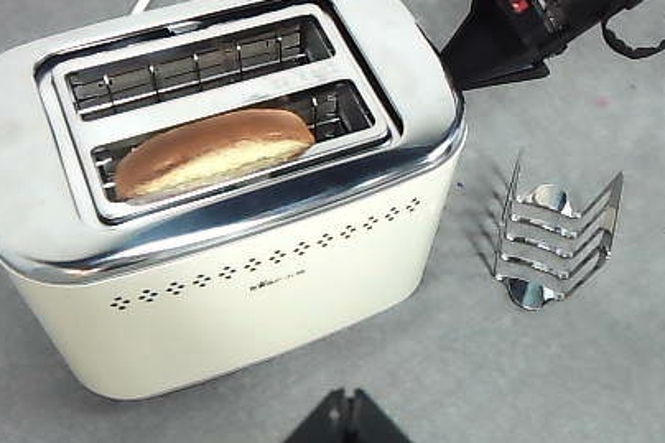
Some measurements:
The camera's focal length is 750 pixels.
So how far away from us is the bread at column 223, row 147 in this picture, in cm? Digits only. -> 35.0
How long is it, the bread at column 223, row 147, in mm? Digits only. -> 94
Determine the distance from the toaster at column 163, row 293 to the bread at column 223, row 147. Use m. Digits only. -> 0.078
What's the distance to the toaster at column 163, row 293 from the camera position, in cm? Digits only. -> 36.6
